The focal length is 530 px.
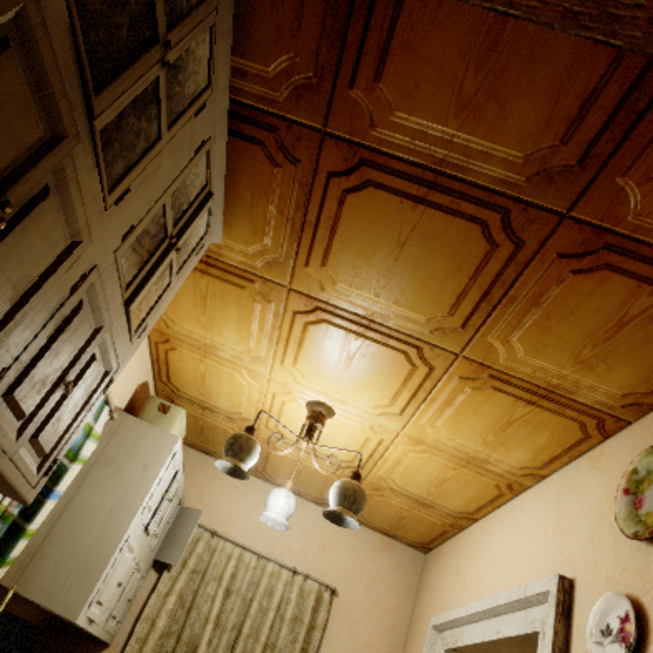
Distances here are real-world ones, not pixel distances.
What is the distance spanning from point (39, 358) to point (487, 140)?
1.43m

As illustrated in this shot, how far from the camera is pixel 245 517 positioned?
4.28 m

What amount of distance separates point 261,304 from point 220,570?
7.66 feet

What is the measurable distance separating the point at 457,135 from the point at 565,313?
827 mm

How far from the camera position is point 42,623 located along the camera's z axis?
11.2 ft

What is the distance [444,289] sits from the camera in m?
2.22

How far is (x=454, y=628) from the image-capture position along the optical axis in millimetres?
3267

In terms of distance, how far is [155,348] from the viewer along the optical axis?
11.1 ft

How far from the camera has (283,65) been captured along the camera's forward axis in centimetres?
172

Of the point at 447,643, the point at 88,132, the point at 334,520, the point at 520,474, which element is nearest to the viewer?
the point at 88,132

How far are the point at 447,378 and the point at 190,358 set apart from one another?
162cm

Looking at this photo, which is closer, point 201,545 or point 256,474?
point 201,545

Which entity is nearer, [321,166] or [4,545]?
[321,166]

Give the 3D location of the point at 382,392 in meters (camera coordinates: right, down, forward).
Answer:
(0.29, 0.36, 2.91)

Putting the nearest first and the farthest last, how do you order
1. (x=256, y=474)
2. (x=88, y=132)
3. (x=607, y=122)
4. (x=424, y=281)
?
(x=88, y=132), (x=607, y=122), (x=424, y=281), (x=256, y=474)

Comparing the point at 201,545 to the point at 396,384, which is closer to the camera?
the point at 396,384

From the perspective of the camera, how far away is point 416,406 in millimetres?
2901

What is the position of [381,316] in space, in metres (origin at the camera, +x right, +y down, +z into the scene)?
(0.23, -0.04, 2.46)

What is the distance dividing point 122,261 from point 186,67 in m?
0.57

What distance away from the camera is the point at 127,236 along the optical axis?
1.44 m

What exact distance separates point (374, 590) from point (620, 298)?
3145 mm

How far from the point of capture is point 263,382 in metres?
3.26

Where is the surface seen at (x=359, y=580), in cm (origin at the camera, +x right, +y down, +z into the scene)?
(24, 201, 420)
